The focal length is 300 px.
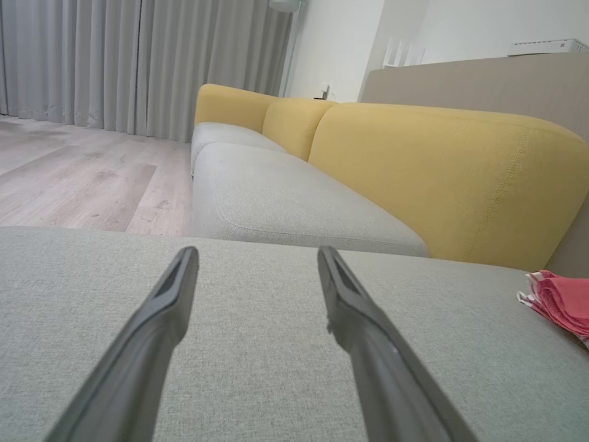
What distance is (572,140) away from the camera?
73.3cm

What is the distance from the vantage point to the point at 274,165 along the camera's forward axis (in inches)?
44.53

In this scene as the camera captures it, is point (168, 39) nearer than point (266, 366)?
No

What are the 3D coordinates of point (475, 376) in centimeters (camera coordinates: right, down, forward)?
(16.2, 14.0, 27.8)

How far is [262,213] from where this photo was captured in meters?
0.664

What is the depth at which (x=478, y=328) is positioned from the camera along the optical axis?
1.168ft

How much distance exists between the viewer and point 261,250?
442mm

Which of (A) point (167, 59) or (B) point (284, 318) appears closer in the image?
(B) point (284, 318)

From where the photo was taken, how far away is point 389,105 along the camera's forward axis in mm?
1233

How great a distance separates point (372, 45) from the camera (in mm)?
1820

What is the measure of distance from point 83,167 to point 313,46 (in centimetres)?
212.9

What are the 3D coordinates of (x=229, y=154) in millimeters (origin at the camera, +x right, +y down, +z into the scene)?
(-265, -268, 1198)

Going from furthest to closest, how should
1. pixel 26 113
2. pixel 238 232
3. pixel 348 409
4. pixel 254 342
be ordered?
1. pixel 26 113
2. pixel 238 232
3. pixel 254 342
4. pixel 348 409

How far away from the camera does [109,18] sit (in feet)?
9.035

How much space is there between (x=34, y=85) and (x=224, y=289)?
149.55 inches

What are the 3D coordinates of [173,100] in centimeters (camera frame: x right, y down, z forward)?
(-134.4, -134.3, 323.0)

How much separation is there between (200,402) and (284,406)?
0.189ft

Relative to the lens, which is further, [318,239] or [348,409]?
[318,239]

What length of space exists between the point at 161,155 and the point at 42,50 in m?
1.735

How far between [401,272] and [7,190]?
1.664 meters

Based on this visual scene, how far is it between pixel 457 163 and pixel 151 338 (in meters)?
0.891

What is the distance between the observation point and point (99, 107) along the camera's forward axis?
299.8 cm

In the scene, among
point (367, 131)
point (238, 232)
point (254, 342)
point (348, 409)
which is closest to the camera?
point (348, 409)
